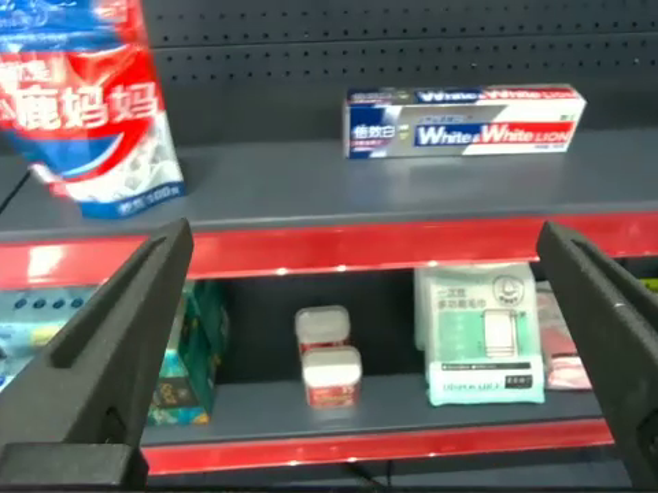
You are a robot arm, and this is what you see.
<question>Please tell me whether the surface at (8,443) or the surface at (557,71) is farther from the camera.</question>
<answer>the surface at (557,71)</answer>
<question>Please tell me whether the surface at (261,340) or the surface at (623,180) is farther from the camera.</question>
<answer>the surface at (261,340)</answer>
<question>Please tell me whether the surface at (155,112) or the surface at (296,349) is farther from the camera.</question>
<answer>the surface at (296,349)</answer>
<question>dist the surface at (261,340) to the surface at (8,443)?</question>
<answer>~725 millimetres</answer>
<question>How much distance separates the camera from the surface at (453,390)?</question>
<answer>~669 millimetres</answer>
